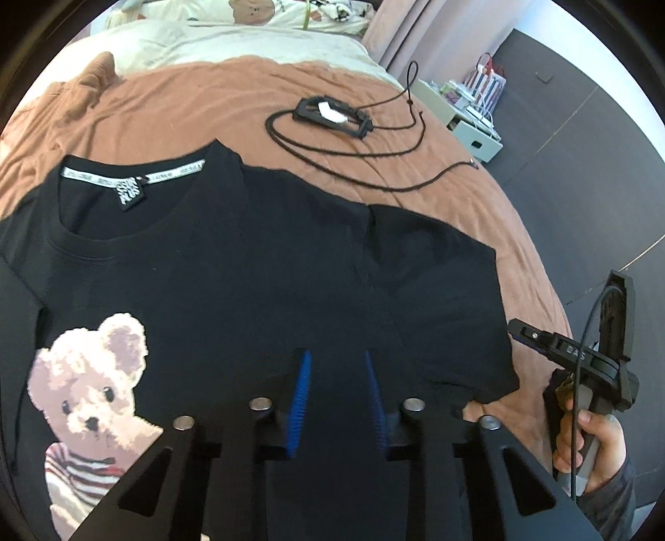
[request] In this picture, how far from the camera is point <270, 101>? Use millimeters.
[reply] roughly 270mm
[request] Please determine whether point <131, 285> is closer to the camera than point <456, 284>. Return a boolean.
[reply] true
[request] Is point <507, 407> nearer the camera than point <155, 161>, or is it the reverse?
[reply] point <155, 161>
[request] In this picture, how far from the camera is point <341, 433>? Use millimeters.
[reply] roughly 150mm
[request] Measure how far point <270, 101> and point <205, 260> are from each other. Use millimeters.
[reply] roughly 253mm
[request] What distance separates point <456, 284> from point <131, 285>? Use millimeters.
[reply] roughly 291mm
